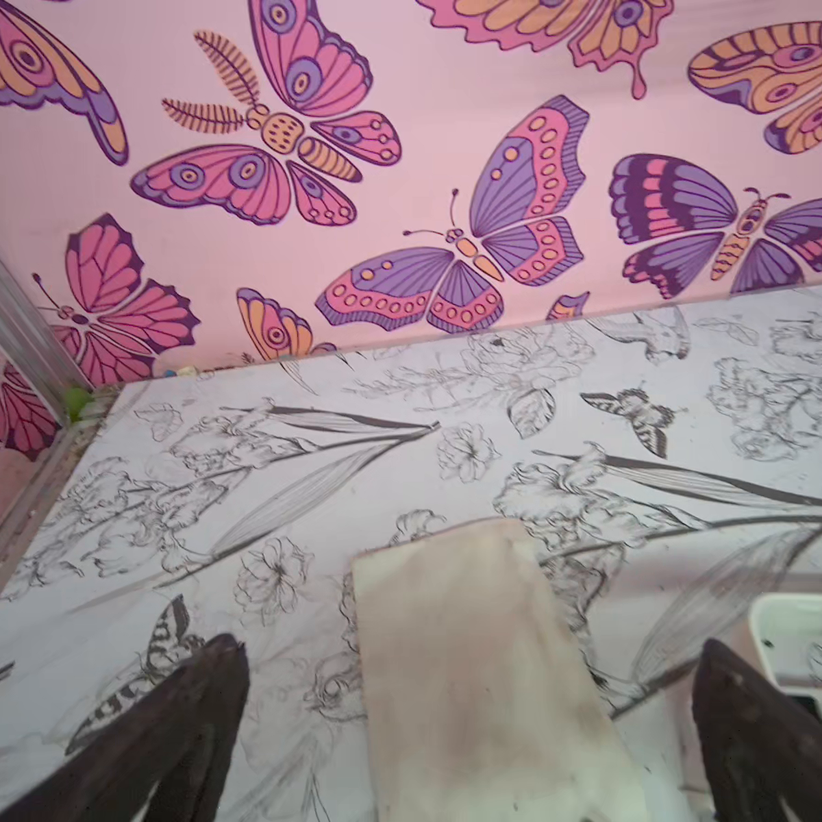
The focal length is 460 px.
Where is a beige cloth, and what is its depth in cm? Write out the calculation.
Pixel: (492, 738)
Edge pixels: (363, 692), (587, 668)
Apparent span = √((587 − 363)² + (692 − 668)²) = 225 px
Actual span ≈ 13.1 cm
Distance = focal length × actual span / apparent span = 460 × 13.1 / 225 = 26.8 cm
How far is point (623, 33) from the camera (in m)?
0.417
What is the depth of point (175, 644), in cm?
30.2
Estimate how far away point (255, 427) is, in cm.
44.5
